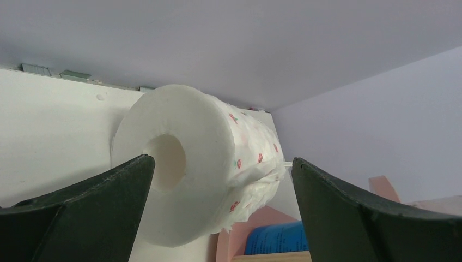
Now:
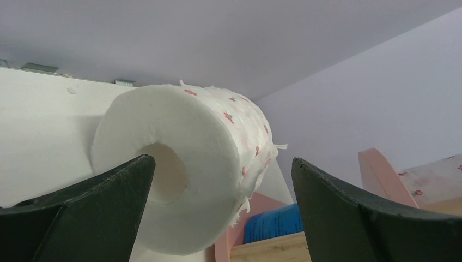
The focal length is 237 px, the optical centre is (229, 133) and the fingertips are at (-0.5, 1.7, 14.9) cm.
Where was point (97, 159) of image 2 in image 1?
[116, 148]
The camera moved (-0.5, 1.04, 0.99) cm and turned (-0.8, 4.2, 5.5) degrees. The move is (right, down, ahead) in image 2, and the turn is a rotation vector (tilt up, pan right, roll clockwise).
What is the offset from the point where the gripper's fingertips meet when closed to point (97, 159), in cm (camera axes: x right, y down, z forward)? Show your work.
In image 1: (116, 148)
Lens distortion: small
With the camera's turn undone = (116, 148) rotated by (0.8, -4.2, -5.5) degrees = (96, 157)
Disparity in y = 157 - 159 = -2 px, too small to triangulate
Depth by eye ≈ 16.2 cm
Right of the camera = (x - centre x) · depth / focal length = (97 - 229) · 16.2 / 237 = -9.0 cm
Down from the camera = (y - centre y) · depth / focal length = (159 - 133) · 16.2 / 237 = 1.8 cm
From the fingertips = (right, down, depth) - fingertips = (-9.0, 1.8, 16.2) - (-0.5, 1.7, 14.9) = (-8.5, 0.1, 1.3) cm
Between the fingers? no
